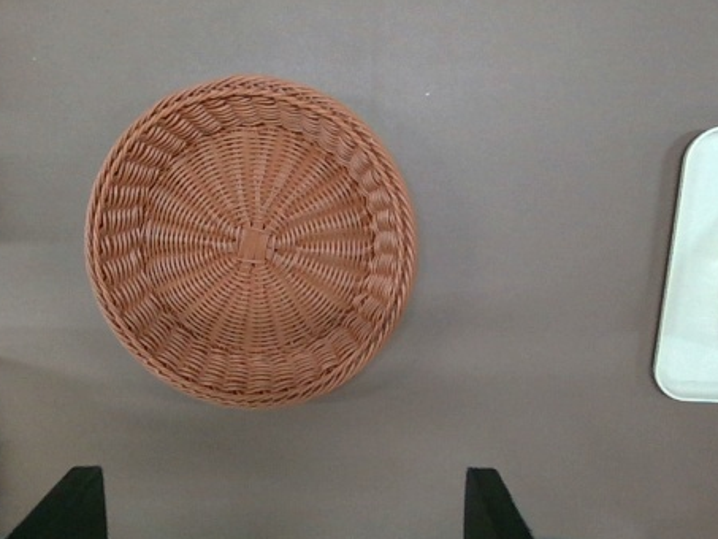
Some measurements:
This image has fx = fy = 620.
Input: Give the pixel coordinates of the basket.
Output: [249, 243]
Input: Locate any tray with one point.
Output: [712, 352]
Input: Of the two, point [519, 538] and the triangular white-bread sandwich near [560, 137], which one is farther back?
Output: I can't see the triangular white-bread sandwich here.
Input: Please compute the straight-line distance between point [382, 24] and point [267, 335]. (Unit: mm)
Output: It comes to 311 millimeters.
